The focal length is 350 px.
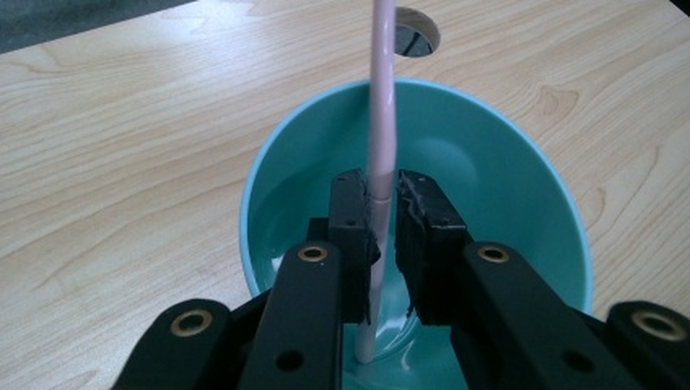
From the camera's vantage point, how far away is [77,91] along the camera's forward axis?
201 mm

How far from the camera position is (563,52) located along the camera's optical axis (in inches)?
10.81

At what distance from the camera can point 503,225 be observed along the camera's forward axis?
11.7 centimetres

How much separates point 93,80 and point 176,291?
0.453ft

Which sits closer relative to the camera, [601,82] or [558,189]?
[558,189]

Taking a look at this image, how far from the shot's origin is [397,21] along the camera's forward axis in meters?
0.274

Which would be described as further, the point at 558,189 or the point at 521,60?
the point at 521,60

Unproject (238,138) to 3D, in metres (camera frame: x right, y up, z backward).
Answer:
(-0.061, 0.032, -0.203)

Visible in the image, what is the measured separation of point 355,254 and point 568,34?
1.012 feet

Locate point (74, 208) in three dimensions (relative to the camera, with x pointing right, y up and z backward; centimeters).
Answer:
(-13.5, -0.7, -17.4)

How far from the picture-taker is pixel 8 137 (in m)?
0.185

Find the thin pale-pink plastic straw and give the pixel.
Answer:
(381, 98)

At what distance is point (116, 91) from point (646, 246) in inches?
12.98

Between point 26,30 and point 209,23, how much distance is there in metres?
1.170

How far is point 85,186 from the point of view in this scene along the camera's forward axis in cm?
18.0

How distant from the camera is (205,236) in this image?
0.178 metres

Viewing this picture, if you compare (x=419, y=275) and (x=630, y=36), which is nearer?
(x=419, y=275)

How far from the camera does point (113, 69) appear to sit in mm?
211
